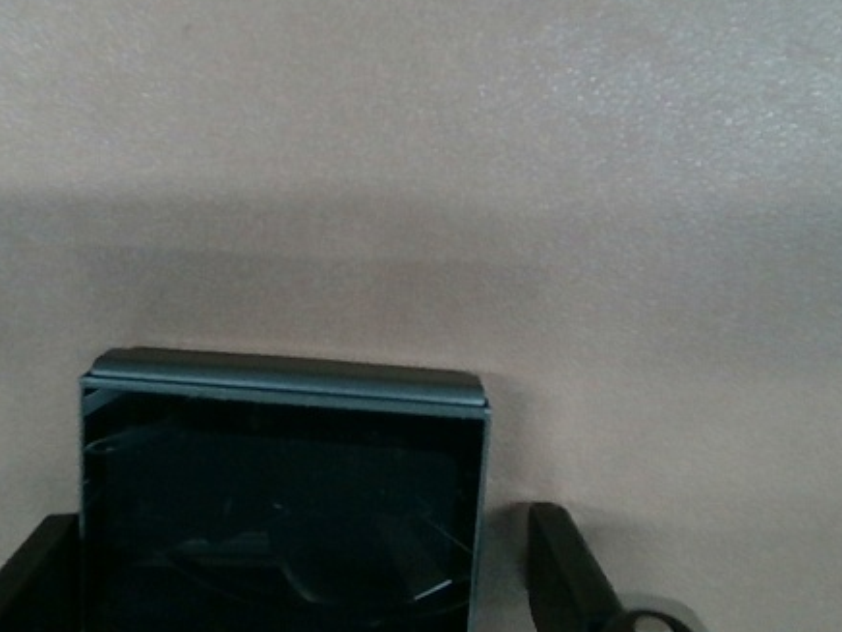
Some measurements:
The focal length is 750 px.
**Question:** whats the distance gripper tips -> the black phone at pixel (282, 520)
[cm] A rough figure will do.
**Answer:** It's 4 cm.

